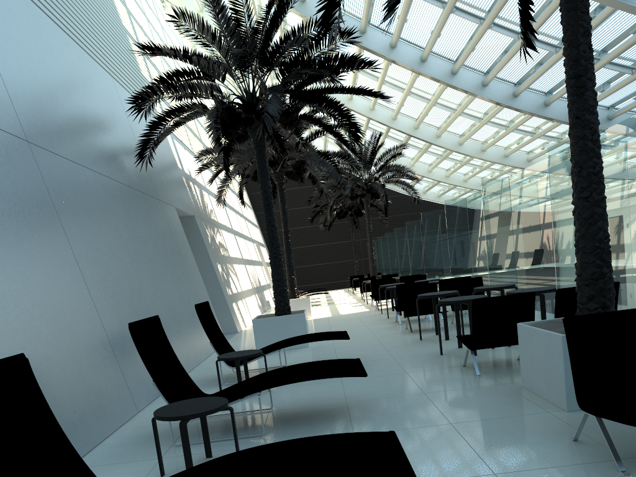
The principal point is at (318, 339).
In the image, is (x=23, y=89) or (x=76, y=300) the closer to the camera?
(x=76, y=300)

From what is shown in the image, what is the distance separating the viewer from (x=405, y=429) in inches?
179

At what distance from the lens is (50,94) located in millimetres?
7175

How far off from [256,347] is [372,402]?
4950 millimetres

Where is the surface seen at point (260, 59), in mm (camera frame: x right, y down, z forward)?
(-1052, -5117, 9919)

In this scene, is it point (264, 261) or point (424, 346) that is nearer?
point (424, 346)

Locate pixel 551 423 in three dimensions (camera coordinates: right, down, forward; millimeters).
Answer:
(1829, 662, 4235)

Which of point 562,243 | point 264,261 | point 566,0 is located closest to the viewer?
point 566,0

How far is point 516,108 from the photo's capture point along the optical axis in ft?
51.9

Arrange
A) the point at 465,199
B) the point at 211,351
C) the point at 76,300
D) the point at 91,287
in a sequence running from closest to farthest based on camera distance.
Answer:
the point at 76,300 < the point at 91,287 < the point at 211,351 < the point at 465,199

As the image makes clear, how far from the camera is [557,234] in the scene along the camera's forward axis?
7088 millimetres

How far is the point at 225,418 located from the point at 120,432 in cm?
110

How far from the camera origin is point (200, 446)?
4.79 m

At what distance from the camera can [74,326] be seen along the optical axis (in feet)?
18.4

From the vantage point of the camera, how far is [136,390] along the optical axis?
657cm

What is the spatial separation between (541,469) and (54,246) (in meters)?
5.16

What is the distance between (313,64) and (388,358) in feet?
18.4

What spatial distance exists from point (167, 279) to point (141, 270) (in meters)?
1.22

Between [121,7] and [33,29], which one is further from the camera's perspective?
[121,7]

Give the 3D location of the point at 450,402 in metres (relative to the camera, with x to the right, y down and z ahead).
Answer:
(1.28, 0.61, 5.21)

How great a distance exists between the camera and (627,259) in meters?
6.36

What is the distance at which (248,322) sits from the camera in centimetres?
1690

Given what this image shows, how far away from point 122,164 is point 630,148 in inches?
300
